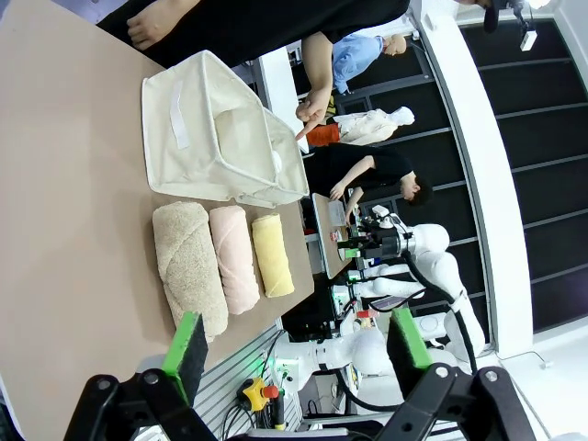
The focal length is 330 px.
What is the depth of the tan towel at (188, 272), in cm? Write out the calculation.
Physical span: about 8.9 cm
Edge pixels: (160, 278), (217, 266)
Span in pixels = sqrt((217 - 160)^2 + (278 - 266)^2) = 58 px
Distance from the camera = focal length * physical span / span in pixels = 330 * 8.9 / 58 = 50.6 cm
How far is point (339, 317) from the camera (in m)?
2.153
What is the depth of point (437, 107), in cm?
388.9
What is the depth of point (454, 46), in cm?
363.7
